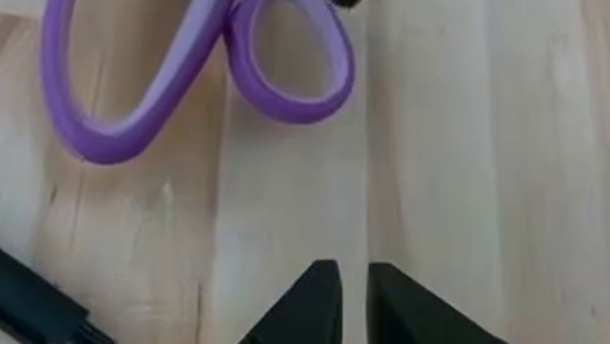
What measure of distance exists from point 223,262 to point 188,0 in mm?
75

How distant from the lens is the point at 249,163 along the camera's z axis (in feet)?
0.55

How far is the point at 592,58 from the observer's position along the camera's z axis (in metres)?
0.23

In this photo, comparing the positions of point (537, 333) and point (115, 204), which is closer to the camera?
point (115, 204)

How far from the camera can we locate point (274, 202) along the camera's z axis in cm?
16.7

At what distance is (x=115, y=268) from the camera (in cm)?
14.7

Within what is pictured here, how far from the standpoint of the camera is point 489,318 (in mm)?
186

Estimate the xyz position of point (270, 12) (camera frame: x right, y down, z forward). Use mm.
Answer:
(-10, -48, 184)

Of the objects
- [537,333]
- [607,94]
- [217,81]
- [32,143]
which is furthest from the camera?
[607,94]

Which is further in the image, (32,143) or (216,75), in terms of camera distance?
(216,75)

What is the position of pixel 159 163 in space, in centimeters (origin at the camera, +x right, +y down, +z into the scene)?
(-3.8, -0.2, 15.8)

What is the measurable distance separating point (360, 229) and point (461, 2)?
9.4cm

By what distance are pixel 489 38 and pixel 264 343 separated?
0.17 m

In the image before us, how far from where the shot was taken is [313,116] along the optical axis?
157 millimetres

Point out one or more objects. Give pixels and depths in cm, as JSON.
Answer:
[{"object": "purple-handled scissors", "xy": [201, 27], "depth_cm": 14.5}]

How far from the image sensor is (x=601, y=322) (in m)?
0.20

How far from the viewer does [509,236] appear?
0.20 metres

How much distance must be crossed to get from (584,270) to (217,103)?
0.444 feet
